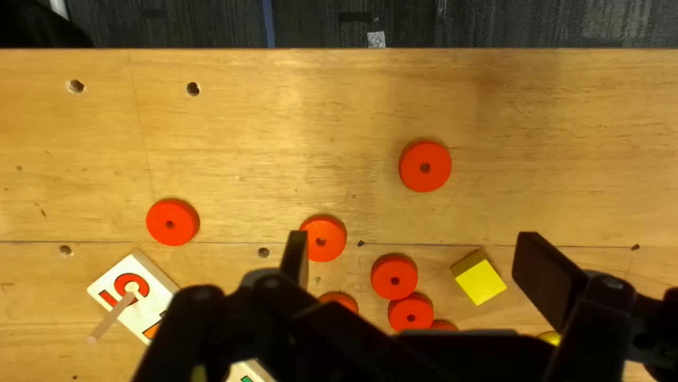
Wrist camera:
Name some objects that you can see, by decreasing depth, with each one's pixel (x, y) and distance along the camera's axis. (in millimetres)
red wooden disc: [414, 312], 312 mm
red wooden disc: [394, 276], 301 mm
yellow wooden cube: [475, 275], 293 mm
red wooden disc: [171, 222], 292 mm
red wooden disc: [327, 236], 290 mm
red wooden disc: [424, 166], 274 mm

